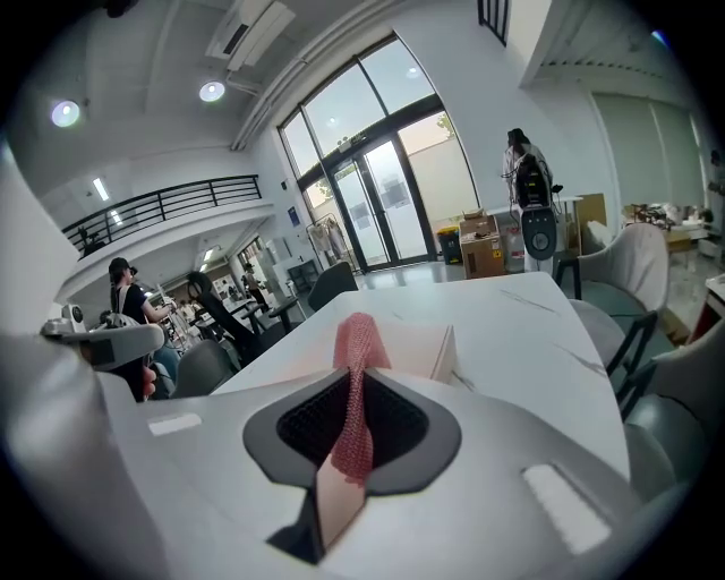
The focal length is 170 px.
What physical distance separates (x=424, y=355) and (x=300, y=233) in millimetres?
4299

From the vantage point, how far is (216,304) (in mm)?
799

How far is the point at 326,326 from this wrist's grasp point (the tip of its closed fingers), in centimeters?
38.8

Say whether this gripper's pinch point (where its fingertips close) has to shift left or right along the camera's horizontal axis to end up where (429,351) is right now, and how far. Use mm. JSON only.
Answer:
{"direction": "right", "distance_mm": 89}

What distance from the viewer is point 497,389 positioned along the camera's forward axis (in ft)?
0.505

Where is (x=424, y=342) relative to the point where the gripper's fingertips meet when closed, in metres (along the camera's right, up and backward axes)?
(0.089, -0.019, -0.098)

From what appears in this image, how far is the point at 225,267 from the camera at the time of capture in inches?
215.56

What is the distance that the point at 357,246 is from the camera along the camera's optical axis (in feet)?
11.844

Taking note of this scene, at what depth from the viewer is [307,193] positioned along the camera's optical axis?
372.4 cm

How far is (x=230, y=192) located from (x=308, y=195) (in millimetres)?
2050

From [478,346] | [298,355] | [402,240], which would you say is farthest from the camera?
[402,240]

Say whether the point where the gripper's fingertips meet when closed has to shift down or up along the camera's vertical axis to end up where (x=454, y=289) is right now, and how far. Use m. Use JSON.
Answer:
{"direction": "up", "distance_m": 0.044}

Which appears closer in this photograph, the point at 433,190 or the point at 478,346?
the point at 478,346

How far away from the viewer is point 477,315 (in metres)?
0.284

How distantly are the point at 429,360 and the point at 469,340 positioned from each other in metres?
0.121

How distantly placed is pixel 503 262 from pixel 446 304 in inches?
75.15

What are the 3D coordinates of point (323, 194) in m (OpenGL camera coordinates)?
(-0.804, 2.032, -3.520)

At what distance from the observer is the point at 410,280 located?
2577 mm

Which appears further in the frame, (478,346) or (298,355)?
(298,355)

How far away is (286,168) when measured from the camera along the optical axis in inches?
134.96

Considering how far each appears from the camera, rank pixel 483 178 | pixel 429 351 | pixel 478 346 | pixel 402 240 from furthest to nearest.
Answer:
pixel 402 240
pixel 483 178
pixel 478 346
pixel 429 351

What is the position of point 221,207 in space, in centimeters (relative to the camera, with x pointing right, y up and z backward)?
(-309.7, 174.8, -305.5)

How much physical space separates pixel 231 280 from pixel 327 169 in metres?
5.308

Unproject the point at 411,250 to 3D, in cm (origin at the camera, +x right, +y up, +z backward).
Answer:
(97.0, 65.1, -310.2)

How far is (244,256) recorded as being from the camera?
5395 millimetres

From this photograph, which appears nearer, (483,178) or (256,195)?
(483,178)

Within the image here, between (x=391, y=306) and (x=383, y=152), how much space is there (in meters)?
3.174
